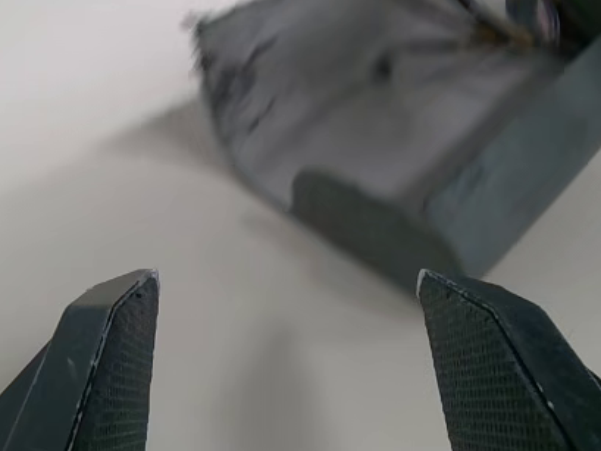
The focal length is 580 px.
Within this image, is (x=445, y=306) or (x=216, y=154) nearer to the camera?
(x=445, y=306)

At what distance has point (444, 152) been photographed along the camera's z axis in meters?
0.194

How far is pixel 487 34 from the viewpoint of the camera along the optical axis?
235 mm

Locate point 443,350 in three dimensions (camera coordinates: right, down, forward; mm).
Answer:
(23, 21, 98)

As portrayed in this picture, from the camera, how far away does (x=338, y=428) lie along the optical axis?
123 mm

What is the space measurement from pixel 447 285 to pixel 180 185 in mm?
108

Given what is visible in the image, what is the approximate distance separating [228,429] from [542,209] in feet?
0.336

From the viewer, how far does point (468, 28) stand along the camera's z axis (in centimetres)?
23.6

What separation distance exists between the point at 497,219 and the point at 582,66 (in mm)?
67

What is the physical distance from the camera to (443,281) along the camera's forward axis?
0.323 feet

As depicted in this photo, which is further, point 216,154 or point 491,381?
point 216,154

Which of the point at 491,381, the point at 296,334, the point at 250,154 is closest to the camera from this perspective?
the point at 491,381

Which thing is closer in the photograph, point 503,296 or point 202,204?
point 503,296

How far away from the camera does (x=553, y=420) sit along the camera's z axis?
0.064 m

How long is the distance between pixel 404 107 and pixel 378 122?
0.013 m

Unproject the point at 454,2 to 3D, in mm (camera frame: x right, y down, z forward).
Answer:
(60, -87, 235)

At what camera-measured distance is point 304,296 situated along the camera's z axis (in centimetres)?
15.4

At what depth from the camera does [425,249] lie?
0.478ft

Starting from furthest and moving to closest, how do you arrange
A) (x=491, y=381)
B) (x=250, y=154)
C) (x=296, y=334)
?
(x=250, y=154) > (x=296, y=334) > (x=491, y=381)

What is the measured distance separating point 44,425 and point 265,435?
0.229ft

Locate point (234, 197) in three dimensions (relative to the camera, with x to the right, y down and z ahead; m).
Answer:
(-0.021, -0.009, 0.180)

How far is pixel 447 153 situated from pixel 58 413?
0.521 feet

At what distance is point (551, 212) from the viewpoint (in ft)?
0.603
